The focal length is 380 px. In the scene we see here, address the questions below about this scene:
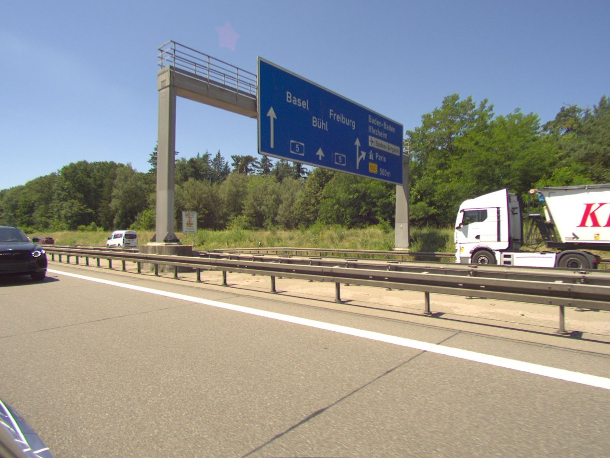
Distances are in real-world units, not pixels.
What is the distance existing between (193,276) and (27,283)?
4.87 m

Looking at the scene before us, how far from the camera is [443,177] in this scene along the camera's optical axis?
3666 cm

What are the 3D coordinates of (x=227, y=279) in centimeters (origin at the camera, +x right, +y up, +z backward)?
(-240, -153, -1193)

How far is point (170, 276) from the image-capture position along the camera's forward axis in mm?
12893

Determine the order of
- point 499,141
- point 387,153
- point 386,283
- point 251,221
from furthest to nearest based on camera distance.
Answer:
point 251,221 → point 499,141 → point 387,153 → point 386,283

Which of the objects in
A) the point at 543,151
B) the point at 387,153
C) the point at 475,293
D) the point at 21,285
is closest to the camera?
the point at 475,293

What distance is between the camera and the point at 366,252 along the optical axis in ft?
97.9

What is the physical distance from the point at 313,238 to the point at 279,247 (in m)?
4.10

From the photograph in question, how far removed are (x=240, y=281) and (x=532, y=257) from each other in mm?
13038

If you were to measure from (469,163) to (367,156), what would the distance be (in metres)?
21.4

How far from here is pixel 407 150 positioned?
98.4 ft

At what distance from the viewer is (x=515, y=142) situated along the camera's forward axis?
33885mm

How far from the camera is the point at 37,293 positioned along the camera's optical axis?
9733mm

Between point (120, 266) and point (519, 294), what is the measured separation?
16.5 m

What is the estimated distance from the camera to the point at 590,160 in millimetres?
35561

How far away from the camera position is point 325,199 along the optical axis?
49.7 meters

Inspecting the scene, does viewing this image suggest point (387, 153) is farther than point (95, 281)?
Yes

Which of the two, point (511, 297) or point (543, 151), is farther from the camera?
point (543, 151)

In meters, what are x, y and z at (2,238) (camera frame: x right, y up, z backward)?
(-11.82, -0.36, -15.09)

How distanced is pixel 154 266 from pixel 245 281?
4.88 meters

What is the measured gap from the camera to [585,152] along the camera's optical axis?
34.5 meters

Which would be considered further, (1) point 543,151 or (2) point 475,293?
(1) point 543,151

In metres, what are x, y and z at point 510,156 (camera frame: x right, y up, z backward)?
(19.08, 6.55, -34.91)
